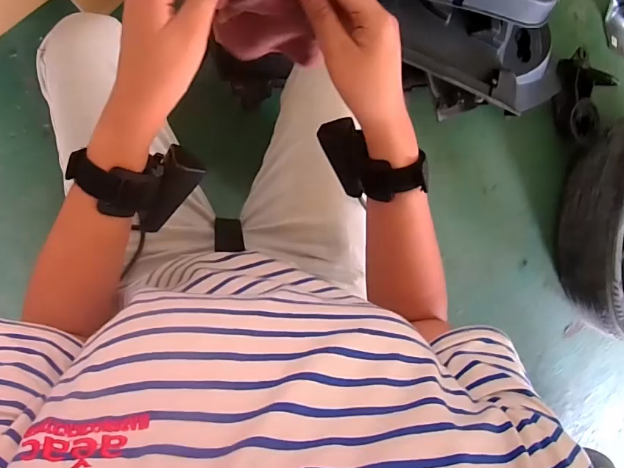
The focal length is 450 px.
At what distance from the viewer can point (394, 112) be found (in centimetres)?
32.9

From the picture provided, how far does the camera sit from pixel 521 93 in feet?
2.814

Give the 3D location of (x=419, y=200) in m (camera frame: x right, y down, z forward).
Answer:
(0.094, -0.027, 0.382)

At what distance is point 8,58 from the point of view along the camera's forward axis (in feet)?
2.470

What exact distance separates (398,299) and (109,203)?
0.259 metres

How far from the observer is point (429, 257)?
40.0 cm

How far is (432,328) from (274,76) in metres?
0.586

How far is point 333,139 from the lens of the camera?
1.301 feet

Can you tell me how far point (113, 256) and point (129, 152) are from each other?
0.091 metres

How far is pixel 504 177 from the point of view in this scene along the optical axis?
1.108 meters

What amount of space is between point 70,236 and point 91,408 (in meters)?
0.166

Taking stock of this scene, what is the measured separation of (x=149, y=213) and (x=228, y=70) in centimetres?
56.7

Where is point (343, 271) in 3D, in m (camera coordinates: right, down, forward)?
(0.039, 0.045, 0.542)

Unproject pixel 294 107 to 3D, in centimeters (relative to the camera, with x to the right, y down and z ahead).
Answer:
(-1.8, -16.6, 58.6)

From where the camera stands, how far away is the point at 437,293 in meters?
0.411

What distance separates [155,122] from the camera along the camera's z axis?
0.929 ft

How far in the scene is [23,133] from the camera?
79.9cm
